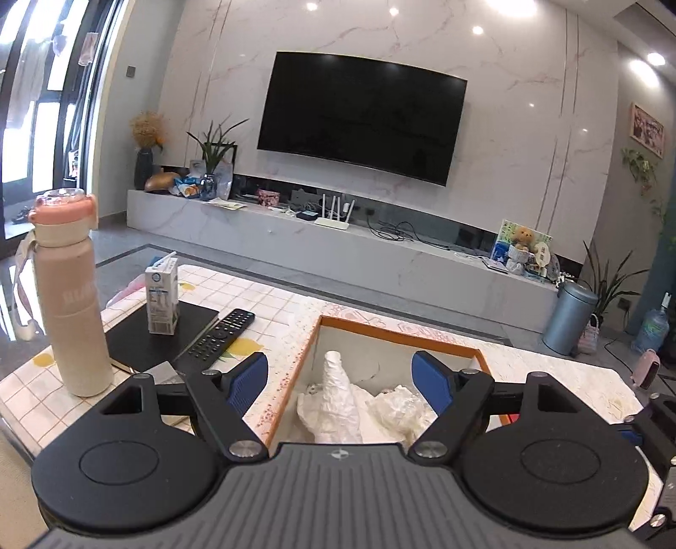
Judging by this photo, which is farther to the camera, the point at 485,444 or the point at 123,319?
the point at 123,319

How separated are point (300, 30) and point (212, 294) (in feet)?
6.527

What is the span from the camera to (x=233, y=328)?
509 millimetres

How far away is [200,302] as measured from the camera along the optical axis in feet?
1.908

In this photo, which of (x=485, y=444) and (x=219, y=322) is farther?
(x=219, y=322)

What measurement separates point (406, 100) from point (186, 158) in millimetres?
1637

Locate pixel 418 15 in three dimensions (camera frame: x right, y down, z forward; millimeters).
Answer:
(508, -1714, 1439)

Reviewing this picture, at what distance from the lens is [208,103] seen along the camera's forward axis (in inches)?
75.16

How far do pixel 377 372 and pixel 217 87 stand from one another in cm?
230.9

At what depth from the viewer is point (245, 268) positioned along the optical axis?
5.962 ft

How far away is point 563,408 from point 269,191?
7.119 feet

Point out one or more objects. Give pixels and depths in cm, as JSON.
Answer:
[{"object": "pink bottle", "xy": [70, 296], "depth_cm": 24.8}, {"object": "white cloth", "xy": [338, 393], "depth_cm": 29.9}]

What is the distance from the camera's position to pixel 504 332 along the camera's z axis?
5.436ft

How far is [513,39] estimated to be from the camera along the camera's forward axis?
1.349 metres

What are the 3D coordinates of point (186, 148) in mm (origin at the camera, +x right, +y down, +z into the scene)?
(-1161, -1027, 2057)

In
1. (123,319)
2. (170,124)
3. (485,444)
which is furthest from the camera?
(170,124)

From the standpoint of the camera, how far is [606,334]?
6.027ft

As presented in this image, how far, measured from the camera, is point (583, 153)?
149.9 centimetres
